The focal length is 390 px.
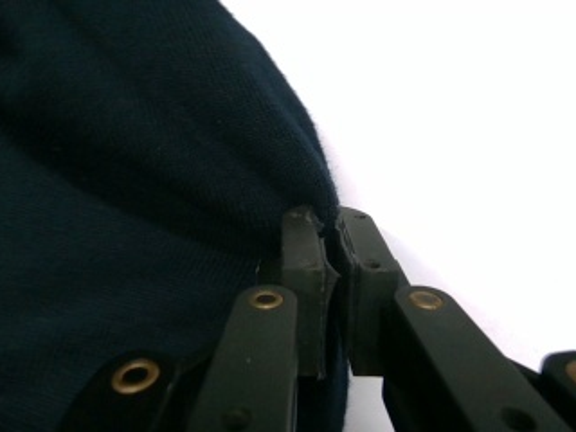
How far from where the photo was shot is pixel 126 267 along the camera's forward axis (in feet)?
0.436

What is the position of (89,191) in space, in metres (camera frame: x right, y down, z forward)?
(-0.071, -0.009, 0.140)

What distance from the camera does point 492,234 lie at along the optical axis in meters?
0.145

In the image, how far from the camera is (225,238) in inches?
5.27

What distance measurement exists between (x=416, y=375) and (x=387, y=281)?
20mm

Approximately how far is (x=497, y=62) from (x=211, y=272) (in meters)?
0.149

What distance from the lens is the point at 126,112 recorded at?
0.120 m

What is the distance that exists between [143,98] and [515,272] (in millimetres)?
143

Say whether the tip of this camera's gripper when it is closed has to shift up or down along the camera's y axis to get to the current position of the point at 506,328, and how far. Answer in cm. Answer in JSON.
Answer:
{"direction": "down", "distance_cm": 3.3}

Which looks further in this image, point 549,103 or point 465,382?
point 549,103

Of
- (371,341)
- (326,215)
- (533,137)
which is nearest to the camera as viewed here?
(371,341)

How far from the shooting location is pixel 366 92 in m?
0.153

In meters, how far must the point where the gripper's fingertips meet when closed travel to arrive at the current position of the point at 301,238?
0.023

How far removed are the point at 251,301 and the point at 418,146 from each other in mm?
106

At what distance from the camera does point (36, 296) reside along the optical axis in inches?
4.89

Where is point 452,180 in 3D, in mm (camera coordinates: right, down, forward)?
(63, -13, 149)

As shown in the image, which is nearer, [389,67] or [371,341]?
[371,341]

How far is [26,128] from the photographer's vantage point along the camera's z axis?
13.6cm

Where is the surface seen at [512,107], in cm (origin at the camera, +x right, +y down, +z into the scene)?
(9.4, -4.6, 16.2)

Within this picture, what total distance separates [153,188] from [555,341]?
15.2cm

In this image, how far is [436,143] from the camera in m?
0.152

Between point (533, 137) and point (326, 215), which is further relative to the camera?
point (533, 137)

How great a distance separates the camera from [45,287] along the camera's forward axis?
0.413 feet

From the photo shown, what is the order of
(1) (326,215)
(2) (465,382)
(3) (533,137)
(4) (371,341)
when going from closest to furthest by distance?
(2) (465,382), (4) (371,341), (1) (326,215), (3) (533,137)

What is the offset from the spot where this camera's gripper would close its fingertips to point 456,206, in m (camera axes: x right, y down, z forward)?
(0.054, -0.010, 0.034)

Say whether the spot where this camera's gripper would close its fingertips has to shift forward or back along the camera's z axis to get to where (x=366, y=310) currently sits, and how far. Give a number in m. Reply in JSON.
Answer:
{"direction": "back", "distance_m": 0.032}

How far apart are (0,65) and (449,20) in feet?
0.571
